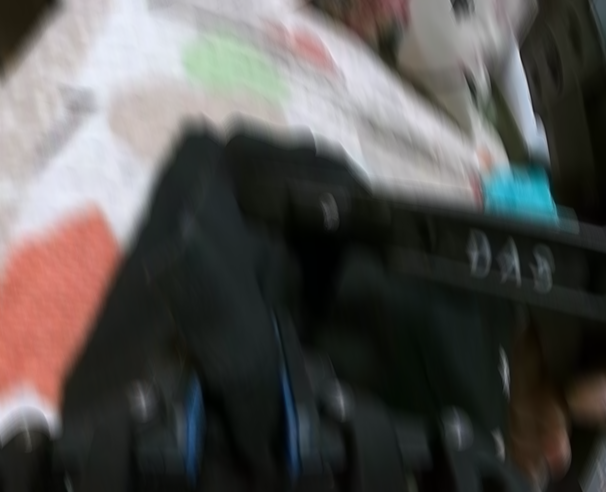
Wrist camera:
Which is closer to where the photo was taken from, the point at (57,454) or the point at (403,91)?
point at (57,454)
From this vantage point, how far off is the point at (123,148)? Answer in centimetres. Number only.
19.0
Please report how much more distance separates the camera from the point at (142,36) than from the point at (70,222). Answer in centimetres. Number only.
8.0
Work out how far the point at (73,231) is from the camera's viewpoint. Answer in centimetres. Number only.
15.8
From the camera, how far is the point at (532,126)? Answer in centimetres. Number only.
57.7
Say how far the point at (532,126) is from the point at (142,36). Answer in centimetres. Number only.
63.7
